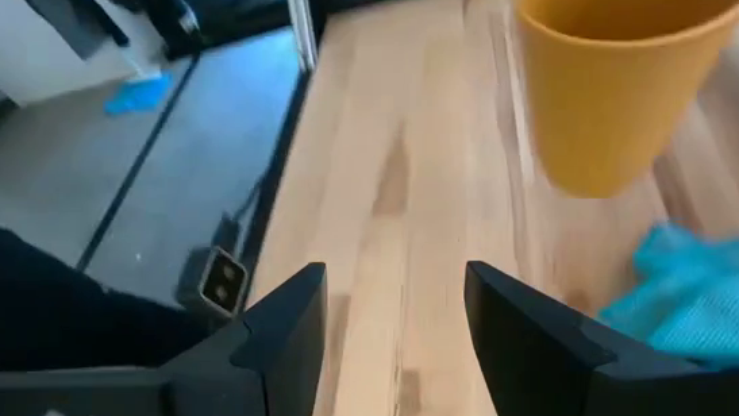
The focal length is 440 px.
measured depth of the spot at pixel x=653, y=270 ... 27 cm.
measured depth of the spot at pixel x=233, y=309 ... 34 cm.
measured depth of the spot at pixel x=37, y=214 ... 225 cm.
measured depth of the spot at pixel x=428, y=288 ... 32 cm.
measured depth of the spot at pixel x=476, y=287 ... 10 cm.
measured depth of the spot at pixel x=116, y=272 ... 176 cm.
